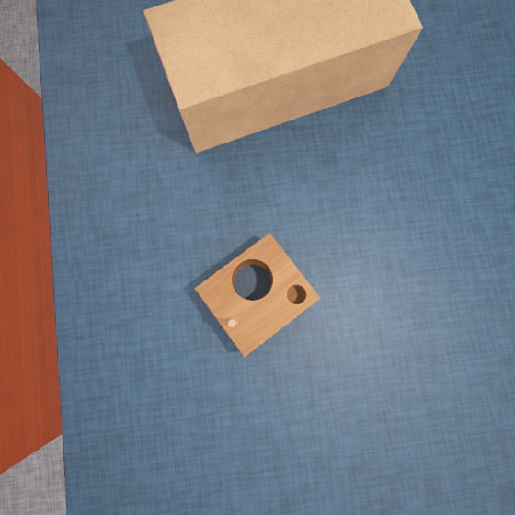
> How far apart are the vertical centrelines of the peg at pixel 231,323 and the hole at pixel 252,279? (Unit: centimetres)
3.4
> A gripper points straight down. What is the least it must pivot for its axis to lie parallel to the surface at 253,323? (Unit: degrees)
90
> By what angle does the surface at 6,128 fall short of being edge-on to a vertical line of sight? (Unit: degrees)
0
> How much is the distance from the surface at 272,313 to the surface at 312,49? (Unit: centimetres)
19.2
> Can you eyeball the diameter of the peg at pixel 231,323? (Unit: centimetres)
0.5
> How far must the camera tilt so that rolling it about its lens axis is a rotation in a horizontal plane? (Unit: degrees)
8
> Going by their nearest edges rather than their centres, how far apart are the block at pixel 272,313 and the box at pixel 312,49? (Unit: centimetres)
9.7
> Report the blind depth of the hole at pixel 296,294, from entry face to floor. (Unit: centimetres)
1.6
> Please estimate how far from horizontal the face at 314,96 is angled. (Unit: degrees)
90
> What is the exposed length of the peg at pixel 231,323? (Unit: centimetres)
2.6
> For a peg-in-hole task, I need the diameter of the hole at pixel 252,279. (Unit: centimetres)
3.1
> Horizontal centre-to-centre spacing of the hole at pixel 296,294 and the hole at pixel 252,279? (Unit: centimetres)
3.5
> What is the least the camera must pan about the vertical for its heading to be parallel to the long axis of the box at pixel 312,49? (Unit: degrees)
68
